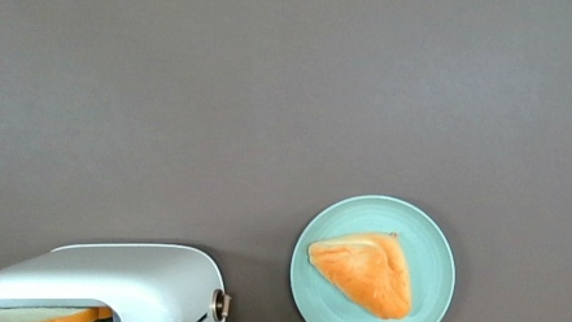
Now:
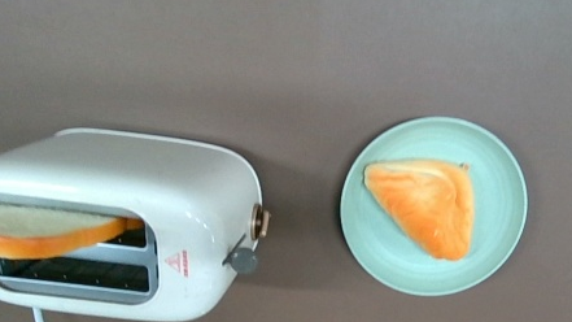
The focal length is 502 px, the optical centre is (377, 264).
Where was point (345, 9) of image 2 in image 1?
[274, 122]
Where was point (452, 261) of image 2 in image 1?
[398, 320]
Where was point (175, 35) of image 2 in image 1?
[141, 161]
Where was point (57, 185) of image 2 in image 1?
[39, 286]
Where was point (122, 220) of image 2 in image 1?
[93, 309]
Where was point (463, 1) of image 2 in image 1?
[367, 103]
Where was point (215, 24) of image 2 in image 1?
[172, 148]
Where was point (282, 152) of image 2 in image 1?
[237, 244]
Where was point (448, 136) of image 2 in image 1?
[374, 211]
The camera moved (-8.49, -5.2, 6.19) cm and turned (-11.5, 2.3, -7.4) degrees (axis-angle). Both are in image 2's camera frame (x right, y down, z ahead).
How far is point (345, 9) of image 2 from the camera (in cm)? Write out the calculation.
Same point in image 1: (274, 122)
Lens distortion: small
With the camera's turn undone = (274, 122) rotated by (11.5, -2.3, 7.4) degrees = (271, -12)
Shift in x = 271 - 345 = -74 px
Pixels from centre = 271 - 377 = -106 px
Depth = (focal length * move right - pixels from centre * move ahead) / shift = (502 * (-8.49) - (-106) * 6.19) / (-74) = (-4261.98 - (-656.14)) / (-74) = -3605.84 / (-74) = 48.7 cm
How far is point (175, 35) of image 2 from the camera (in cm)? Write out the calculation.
Same point in image 1: (141, 161)
Lens distortion: small
With the camera's turn undone = (141, 161) rotated by (11.5, -2.3, 7.4) degrees = (121, 12)
Shift in x = 121 - 175 = -54 px
Pixels from centre = 121 - 377 = -256 px
Depth = (focal length * move right - pixels from centre * move ahead) / shift = (502 * (-8.49) - (-256) * 6.19) / (-54) = (-4261.98 - (-1584.64)) / (-54) = -2677.34 / (-54) = 49.6 cm
